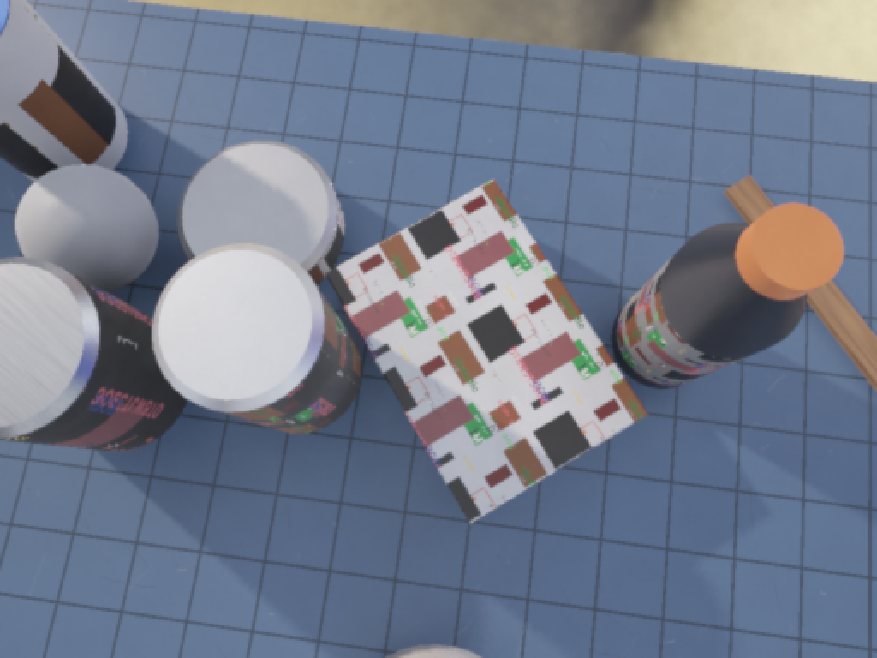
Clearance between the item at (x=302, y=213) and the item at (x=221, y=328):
7 millimetres
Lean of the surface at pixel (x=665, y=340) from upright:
0 deg
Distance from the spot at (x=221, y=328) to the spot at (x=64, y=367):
67 millimetres
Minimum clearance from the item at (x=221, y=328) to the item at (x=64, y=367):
26 millimetres
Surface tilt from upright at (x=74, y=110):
0 deg
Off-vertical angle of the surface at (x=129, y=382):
0 deg
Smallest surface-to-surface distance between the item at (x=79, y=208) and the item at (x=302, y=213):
12 millimetres
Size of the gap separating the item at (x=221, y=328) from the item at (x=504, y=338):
5 millimetres
